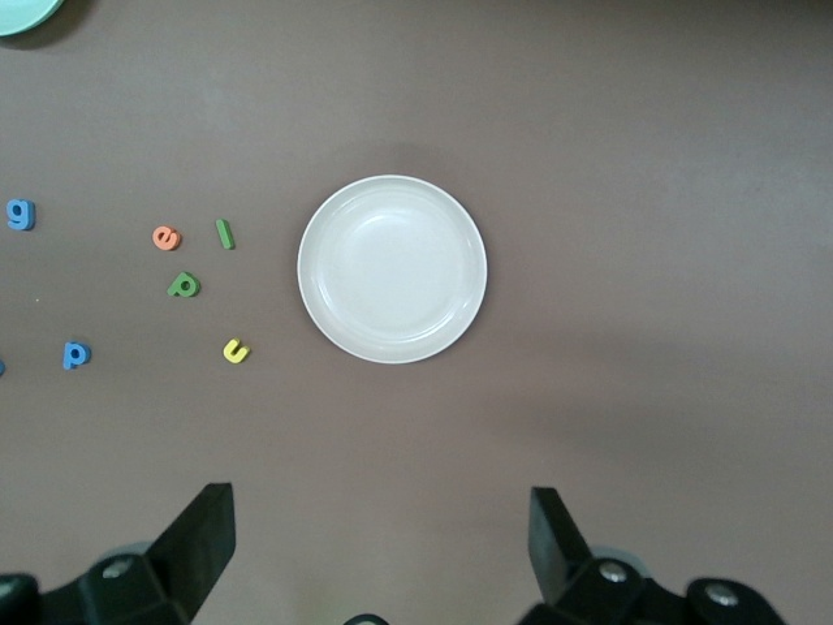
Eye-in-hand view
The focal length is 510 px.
Along the tool axis, the beige plate at (x=392, y=268) sits beyond the tool tip by 39 cm.
The TCP, moving up or down in the tool frame to center on the beige plate at (x=392, y=268), needs to go 6 cm up.
